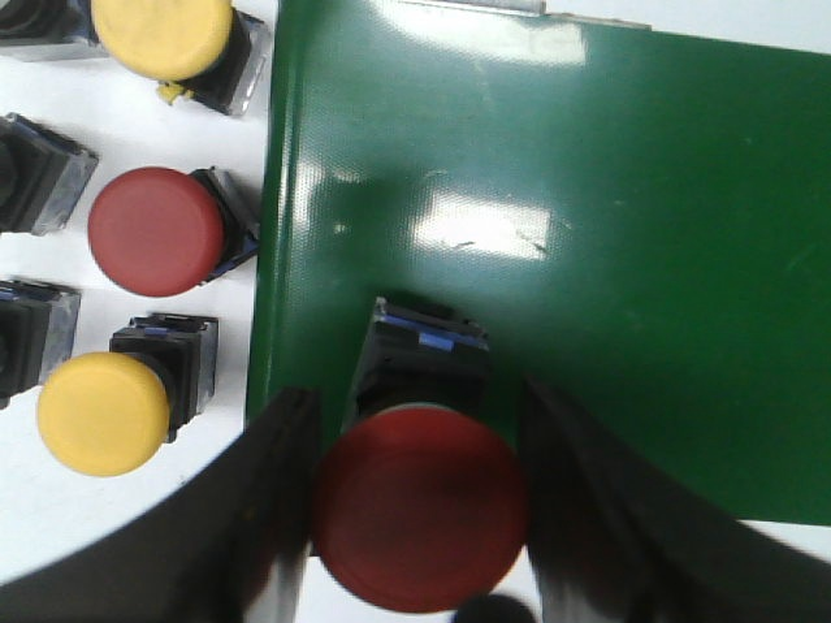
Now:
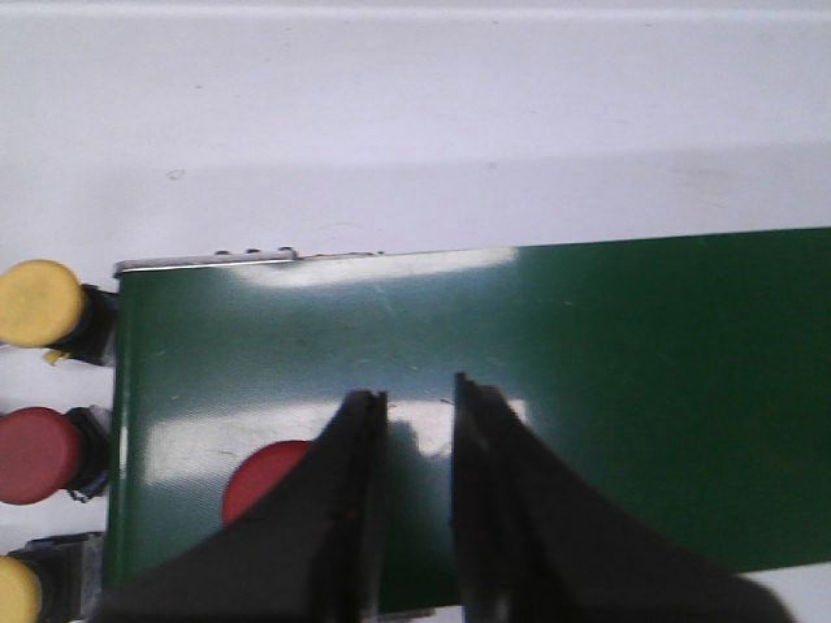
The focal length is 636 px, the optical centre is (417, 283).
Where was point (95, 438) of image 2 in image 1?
[227, 215]
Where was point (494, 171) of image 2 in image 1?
out of view
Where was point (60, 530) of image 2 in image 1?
[163, 308]
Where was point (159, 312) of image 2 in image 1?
[341, 62]
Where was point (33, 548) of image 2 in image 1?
[143, 334]
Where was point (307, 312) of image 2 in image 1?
[549, 101]
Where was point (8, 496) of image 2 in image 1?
[131, 282]
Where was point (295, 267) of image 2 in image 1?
[544, 27]
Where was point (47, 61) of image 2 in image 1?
out of view
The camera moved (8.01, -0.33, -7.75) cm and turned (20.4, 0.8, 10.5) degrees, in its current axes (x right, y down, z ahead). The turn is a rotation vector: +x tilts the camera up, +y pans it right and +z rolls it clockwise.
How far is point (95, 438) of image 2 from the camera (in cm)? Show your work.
In image 1: (227, 215)
Lens distortion: small
Without the rotation = (227, 215) rotated by (-20.4, -0.8, -10.5) degrees = (222, 483)
Disparity in x = 222 - 95 = 127 px
Pixels from centre = 222 - 417 = -195 px
Depth = (focal length × move right - pixels from centre × move ahead) / disparity = (636 × 8.01 - (-195) × (-7.75)) / 127 = (5094.36 - 1511.25) / 127 = 3583.11 / 127 = 28.2 cm
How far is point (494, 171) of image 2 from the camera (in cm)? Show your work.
In image 1: out of view, so can't triangulate
Depth ≈ 37.2 cm
